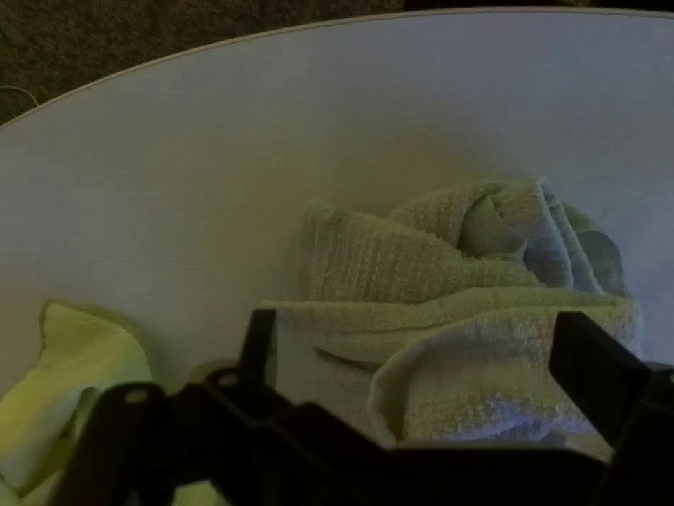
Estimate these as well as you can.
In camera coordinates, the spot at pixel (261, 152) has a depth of 10.9 in.
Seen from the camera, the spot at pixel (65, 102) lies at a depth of 11.9 in.
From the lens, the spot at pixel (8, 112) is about 45.4 in away.
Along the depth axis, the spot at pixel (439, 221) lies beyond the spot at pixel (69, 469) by 5.9 in.
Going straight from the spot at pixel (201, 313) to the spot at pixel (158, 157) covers 3.7 in.
